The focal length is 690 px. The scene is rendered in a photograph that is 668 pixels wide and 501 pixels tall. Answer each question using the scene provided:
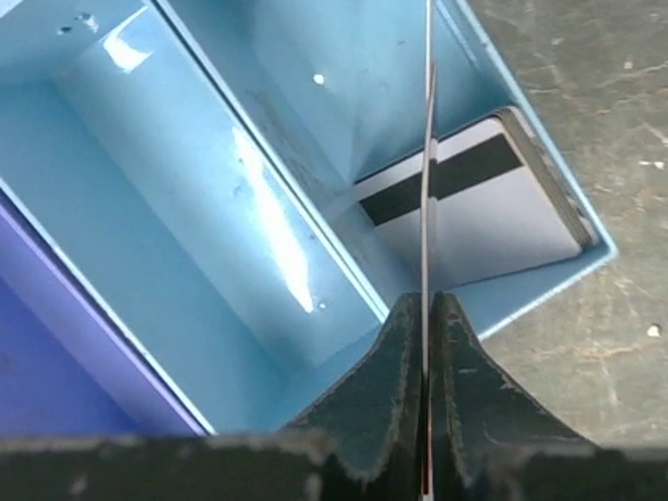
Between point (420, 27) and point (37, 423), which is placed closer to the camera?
point (420, 27)

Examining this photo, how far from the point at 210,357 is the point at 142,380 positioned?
0.224 feet

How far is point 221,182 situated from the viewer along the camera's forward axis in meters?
0.29

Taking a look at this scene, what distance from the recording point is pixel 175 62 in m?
0.28

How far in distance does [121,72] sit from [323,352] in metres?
0.14

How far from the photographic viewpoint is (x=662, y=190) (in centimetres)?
26.9

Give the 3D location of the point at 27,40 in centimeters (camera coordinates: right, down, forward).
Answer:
(-9.7, -6.8, 23.5)

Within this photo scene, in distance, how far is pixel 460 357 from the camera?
0.10m

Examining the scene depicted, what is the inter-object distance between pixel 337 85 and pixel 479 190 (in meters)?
0.08

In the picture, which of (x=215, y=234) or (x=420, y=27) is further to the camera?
(x=215, y=234)

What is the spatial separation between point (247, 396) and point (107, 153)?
0.369ft

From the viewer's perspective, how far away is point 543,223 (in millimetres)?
218

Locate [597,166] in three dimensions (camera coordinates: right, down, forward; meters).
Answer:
(0.108, -0.035, 0.269)

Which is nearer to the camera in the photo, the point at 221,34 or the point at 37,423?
the point at 221,34

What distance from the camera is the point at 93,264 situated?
0.789 ft

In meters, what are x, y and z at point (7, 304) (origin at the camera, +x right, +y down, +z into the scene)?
(-0.134, 0.022, 0.309)

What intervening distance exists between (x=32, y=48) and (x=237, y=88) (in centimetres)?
7.7

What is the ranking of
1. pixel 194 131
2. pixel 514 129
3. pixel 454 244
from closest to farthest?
pixel 514 129, pixel 454 244, pixel 194 131

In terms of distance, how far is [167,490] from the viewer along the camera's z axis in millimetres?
35

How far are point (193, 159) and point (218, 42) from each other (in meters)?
0.07

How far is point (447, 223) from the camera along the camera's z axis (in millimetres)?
248

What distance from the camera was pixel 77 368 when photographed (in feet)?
1.05

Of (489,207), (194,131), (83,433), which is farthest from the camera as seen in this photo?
(83,433)
